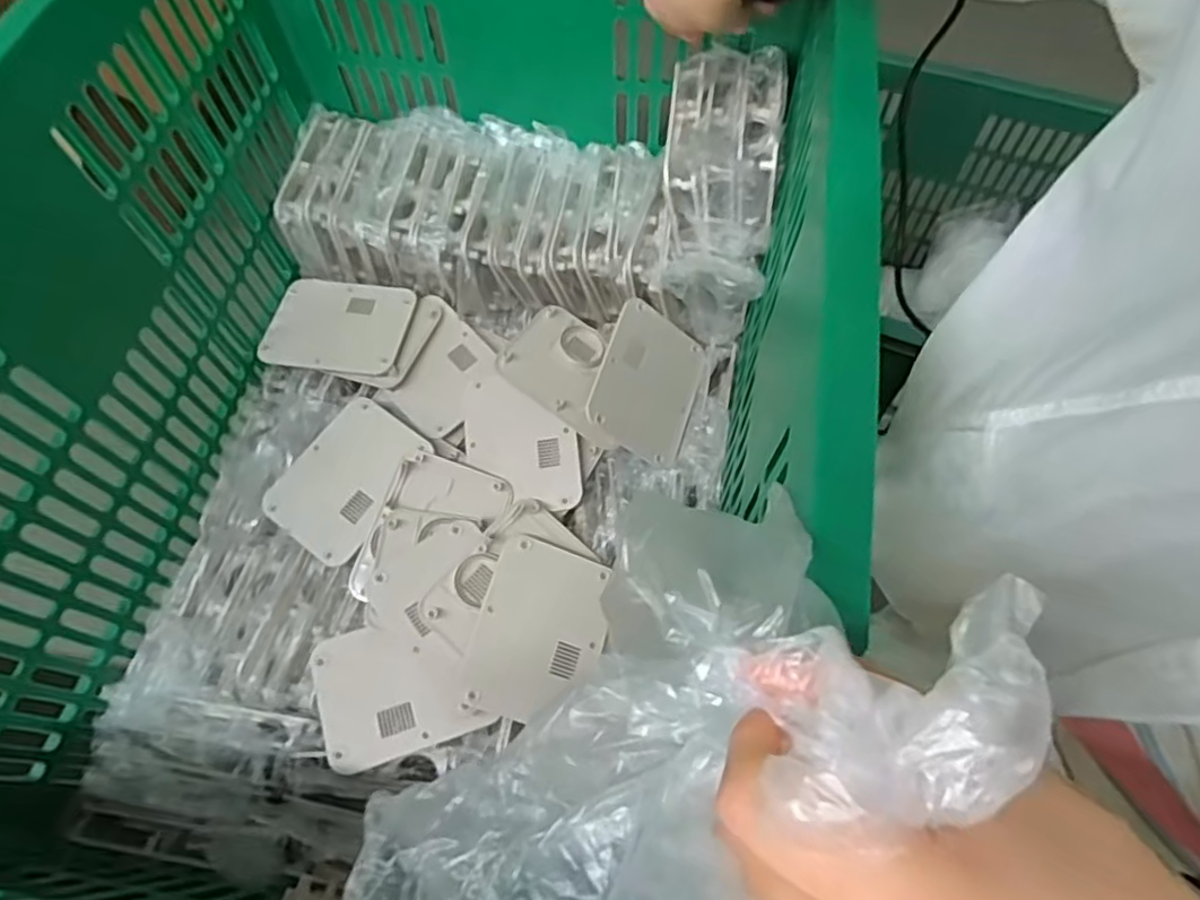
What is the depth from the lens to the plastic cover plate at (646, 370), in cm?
59.8
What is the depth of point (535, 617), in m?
0.514
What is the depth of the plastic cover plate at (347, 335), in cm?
63.6
